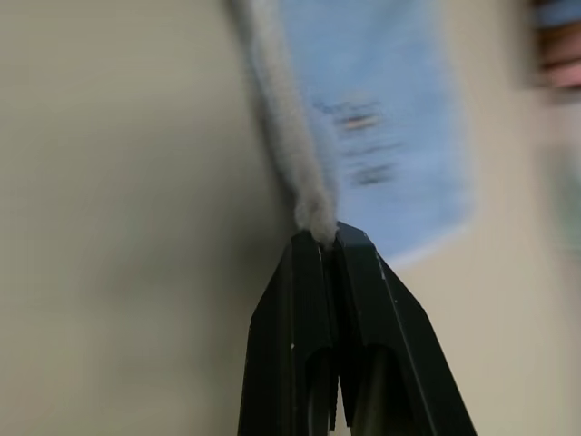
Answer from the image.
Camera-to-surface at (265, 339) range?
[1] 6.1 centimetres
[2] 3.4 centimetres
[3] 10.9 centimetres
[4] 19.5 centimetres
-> 1
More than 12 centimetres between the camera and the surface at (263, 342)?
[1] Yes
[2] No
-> 2
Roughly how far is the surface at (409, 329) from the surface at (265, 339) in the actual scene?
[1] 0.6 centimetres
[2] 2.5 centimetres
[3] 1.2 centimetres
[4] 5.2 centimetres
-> 2
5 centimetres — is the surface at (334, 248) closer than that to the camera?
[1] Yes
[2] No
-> 2
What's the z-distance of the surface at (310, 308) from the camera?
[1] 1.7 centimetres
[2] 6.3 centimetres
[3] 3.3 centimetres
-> 2
